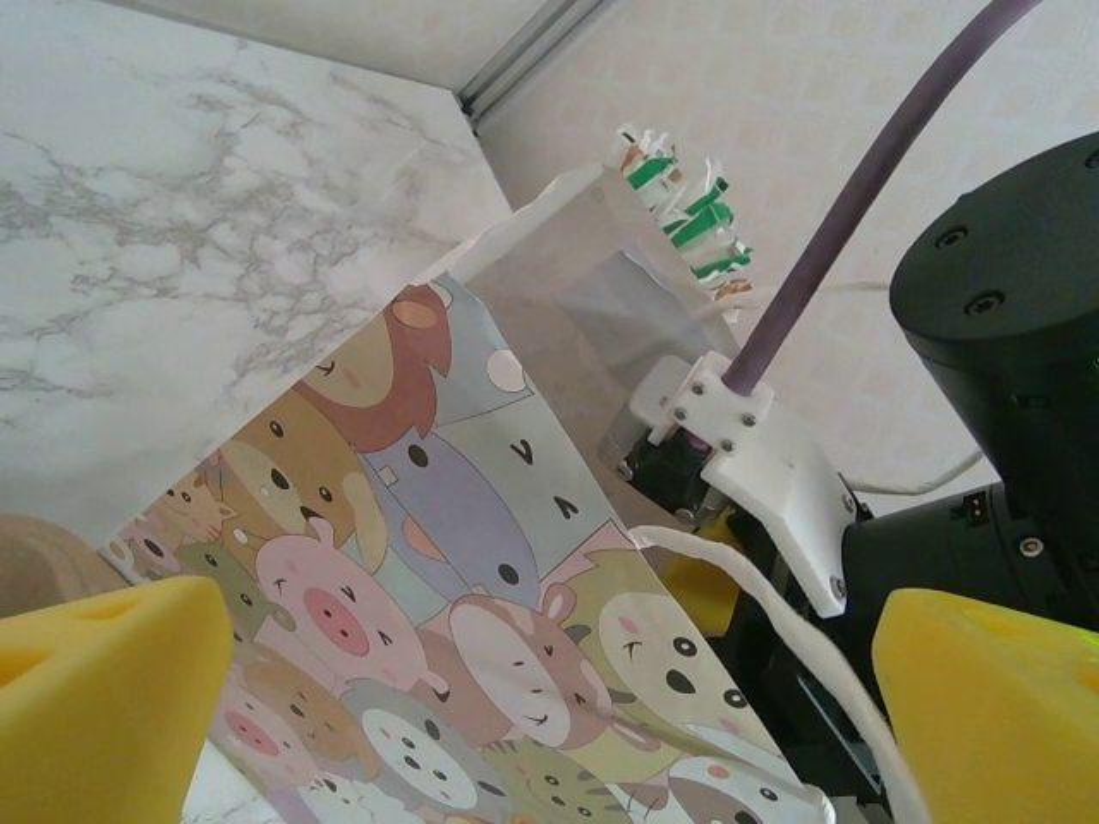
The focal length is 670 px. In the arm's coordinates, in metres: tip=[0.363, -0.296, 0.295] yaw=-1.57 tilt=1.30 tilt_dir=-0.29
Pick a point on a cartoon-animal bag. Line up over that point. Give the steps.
Cartoon-animal bag: pixel (464, 651)
Where the gripper would land: (11, 801)
Gap right in the picture: about 0.058 m
Gap up in the picture: about 0.029 m
Picture right, in the arm's axes = (cos(yaw), sin(yaw)) = (cos(-1.57), sin(-1.57)) = (0.001, -1.000)
Picture up, in the arm's axes = (-sin(yaw), cos(yaw)) = (1.000, 0.001)
Move = gap right * picture right + gap up * picture up = 0.058 * (0.001, -1.000) + 0.029 * (1.000, 0.001) = (0.029, -0.058) m
Goal = tip + move = (0.363, -0.296) + (0.029, -0.058) = (0.392, -0.354) m
Length of the move = sqrt(0.029^2 + (-0.058)^2) = 0.065 m
Already lined up (within 0.02 m)? 0.065 >= 0.02, so no
